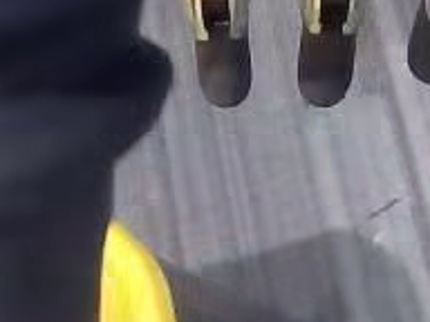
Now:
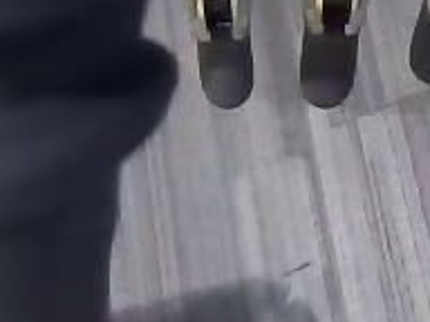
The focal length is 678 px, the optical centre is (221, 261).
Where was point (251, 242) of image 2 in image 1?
[331, 185]
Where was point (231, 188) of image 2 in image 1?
[306, 132]
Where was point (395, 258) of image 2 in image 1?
out of view
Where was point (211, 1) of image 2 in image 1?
on the gripper
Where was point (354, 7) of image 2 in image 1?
on the gripper
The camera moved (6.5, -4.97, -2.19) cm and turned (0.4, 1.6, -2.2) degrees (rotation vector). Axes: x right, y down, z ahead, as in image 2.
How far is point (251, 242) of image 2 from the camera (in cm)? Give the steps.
In image 1: (331, 185)
Lens distortion: small
Corrected for the turn = (331, 185) rotated by (-0.4, -1.6, 2.2) degrees = (314, 194)
Shift in x = 314 - 251 = 63 px
Pixels from centre = 314 - 221 = 93 px
Depth = (focal length · move right - pixels from centre · move ahead) / shift = (678 · 6.5 - 93 · (-2.19)) / 63 = (4407 - (-203.67)) / 63 = 4610.67 / 63 = 73.2 cm
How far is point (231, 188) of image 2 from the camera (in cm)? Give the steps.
In image 1: (306, 132)
Lens distortion: small
Corrected for the turn = (306, 132) rotated by (-0.4, -1.6, 2.2) degrees = (292, 140)
Shift in x = 292 - 231 = 61 px
Pixels from centre = 292 - 221 = 71 px
Depth = (focal length · move right - pixels from centre · move ahead) / shift = (678 · 6.5 - 71 · (-2.19)) / 61 = (4407 - (-155.49)) / 61 = 4562.49 / 61 = 74.8 cm
